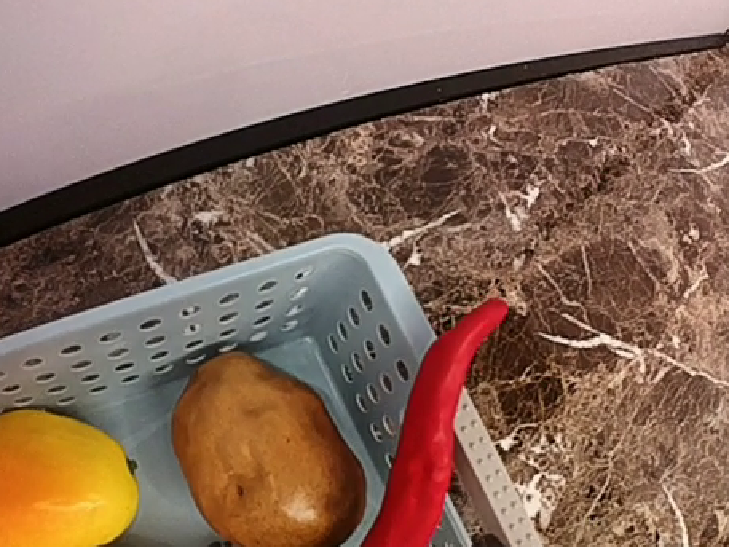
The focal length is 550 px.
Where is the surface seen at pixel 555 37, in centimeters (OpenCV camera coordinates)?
(17.1, -20.8, 43.5)

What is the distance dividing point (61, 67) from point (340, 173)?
167mm

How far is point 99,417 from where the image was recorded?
0.716 ft

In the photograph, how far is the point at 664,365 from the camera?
0.318 meters

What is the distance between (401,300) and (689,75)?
523 mm

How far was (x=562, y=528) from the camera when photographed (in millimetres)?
255

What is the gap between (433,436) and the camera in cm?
16.5

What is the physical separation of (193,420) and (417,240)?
167 millimetres

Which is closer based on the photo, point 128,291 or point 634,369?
point 128,291

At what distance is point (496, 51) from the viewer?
1.353 feet

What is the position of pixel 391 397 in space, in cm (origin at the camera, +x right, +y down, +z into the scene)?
(1.1, 4.8, 20.9)

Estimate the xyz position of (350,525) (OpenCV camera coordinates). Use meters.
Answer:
(-0.005, 0.092, 0.186)

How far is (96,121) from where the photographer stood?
26.2cm

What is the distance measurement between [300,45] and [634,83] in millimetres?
337

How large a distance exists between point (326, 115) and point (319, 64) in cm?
3.6

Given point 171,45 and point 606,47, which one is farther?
point 606,47

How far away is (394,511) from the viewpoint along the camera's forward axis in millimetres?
163

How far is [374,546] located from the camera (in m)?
0.159

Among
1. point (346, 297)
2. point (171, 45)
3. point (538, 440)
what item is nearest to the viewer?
point (346, 297)

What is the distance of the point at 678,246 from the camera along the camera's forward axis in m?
0.373

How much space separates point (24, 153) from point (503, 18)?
341 millimetres

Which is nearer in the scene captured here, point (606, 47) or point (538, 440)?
point (538, 440)

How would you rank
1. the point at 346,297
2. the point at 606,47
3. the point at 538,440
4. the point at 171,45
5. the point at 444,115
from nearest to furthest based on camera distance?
the point at 346,297 → the point at 171,45 → the point at 538,440 → the point at 444,115 → the point at 606,47
